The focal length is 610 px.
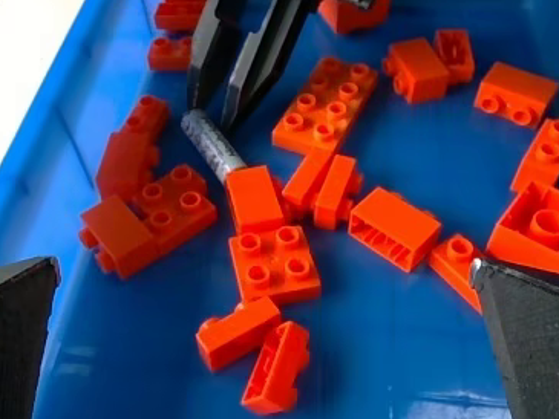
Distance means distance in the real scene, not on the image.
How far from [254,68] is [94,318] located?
0.128 m

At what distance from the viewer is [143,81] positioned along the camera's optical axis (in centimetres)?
30.8

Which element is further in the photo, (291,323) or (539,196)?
(539,196)

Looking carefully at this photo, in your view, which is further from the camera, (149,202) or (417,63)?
(417,63)

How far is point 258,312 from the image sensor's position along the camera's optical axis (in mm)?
213

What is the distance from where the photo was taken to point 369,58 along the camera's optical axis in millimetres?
319

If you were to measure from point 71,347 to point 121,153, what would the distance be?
8.9 cm

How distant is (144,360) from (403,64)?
0.597 ft

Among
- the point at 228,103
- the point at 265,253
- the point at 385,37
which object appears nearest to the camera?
the point at 265,253

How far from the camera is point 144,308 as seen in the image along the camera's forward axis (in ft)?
0.749

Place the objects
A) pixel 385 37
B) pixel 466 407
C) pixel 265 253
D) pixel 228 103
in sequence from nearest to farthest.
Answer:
pixel 466 407
pixel 265 253
pixel 228 103
pixel 385 37

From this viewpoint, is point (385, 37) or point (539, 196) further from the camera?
point (385, 37)

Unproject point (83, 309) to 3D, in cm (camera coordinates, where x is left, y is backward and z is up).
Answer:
(7.6, -22.7, -3.9)

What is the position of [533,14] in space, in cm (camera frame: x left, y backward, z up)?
(-13.1, -33.4, 10.2)

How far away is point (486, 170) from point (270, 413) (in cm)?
14.1

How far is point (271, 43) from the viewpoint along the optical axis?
0.878 feet

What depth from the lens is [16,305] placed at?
0.256 ft

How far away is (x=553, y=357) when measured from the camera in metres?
0.079

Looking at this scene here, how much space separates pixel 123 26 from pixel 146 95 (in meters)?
0.035

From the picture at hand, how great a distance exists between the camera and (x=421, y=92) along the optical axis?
294 millimetres

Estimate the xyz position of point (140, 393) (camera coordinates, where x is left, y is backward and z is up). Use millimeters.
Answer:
(49, -207, -65)

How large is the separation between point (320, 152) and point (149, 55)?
11.5cm

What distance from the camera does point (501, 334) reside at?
93mm
